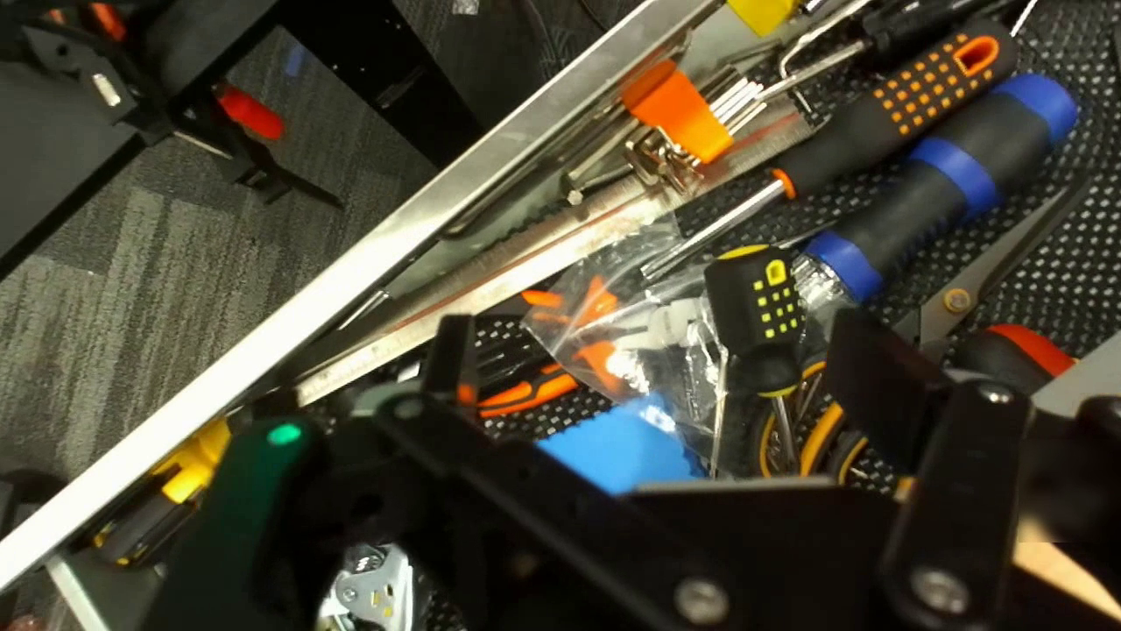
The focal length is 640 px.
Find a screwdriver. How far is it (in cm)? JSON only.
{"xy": [967, 64], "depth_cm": 29.6}
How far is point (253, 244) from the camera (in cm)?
104.8
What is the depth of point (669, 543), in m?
0.072
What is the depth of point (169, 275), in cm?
106.5
